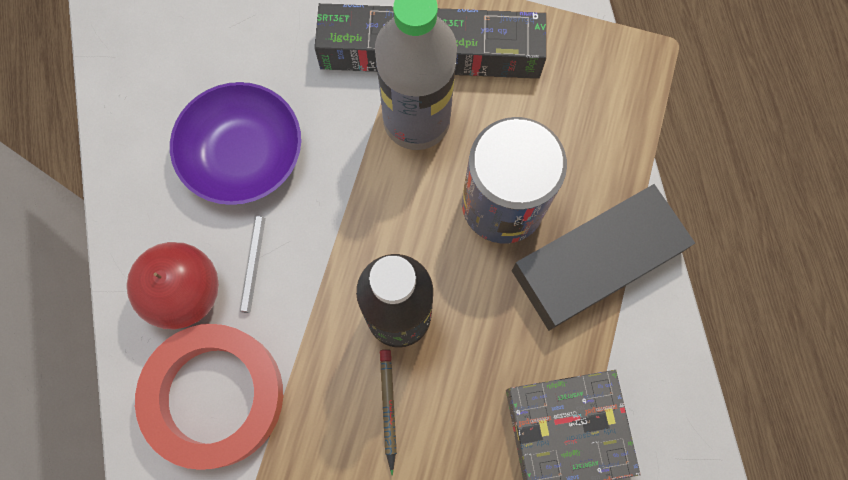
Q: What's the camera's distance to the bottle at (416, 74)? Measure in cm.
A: The camera is 54.2 cm from the bottle at (416, 74).
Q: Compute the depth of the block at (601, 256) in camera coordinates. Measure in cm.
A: I'd say 61.5 cm.
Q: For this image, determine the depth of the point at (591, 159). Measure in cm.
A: 67.2 cm.
